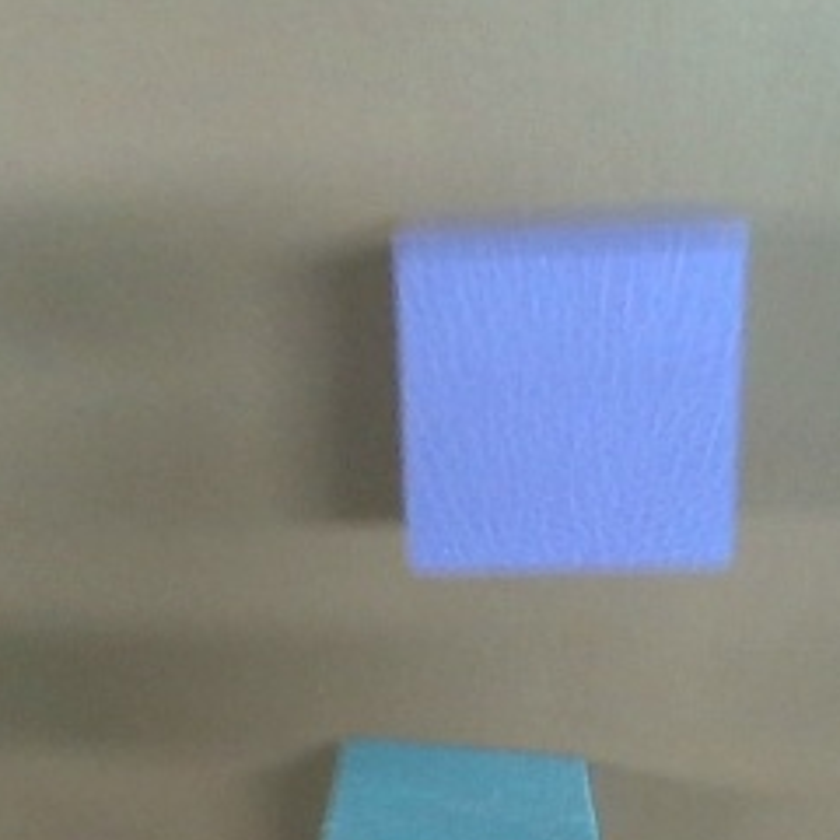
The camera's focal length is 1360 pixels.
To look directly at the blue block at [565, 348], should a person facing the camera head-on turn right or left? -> left
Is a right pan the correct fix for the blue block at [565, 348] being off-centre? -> yes
